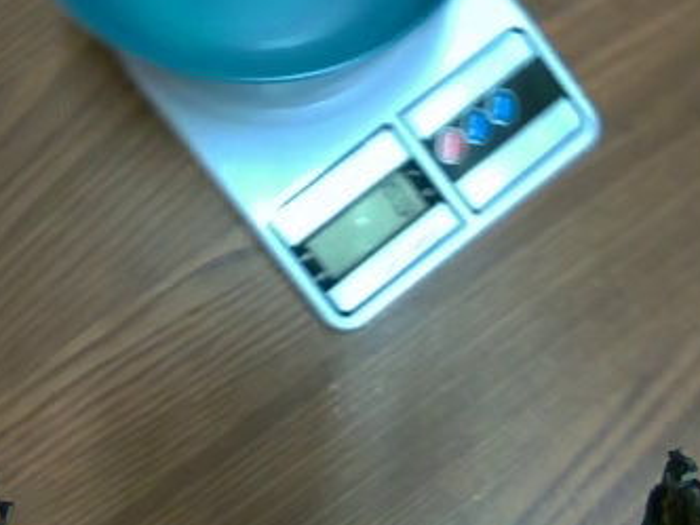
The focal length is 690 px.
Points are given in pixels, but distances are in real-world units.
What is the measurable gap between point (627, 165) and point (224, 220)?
7.46 inches

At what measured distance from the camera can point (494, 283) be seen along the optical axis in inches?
12.43

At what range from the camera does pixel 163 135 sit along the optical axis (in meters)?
0.31

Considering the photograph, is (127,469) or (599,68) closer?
(127,469)

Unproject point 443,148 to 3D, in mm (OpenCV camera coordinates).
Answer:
(40, -50, 300)

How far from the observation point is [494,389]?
1.023ft

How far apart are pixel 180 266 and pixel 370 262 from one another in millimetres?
86

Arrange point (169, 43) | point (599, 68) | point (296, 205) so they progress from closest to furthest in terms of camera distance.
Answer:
point (169, 43) < point (296, 205) < point (599, 68)

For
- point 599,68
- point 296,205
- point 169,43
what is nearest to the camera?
point 169,43

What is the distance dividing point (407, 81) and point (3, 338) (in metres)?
0.21

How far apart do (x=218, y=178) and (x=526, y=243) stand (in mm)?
142

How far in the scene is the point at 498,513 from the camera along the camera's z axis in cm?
30.7

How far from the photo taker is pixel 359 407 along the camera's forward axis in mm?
307

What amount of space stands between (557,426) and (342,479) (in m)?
0.10

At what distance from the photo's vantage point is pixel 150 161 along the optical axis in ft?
1.02

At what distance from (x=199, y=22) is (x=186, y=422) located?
6.72 inches

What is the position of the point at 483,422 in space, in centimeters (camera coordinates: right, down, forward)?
(6.0, 7.2, 31.0)

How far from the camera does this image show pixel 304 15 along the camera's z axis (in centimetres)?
27.9

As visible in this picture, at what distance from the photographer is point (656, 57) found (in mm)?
331

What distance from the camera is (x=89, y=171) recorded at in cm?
30.7

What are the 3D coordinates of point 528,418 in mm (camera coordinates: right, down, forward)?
(80, 70, 312)

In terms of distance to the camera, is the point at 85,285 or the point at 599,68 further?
the point at 599,68
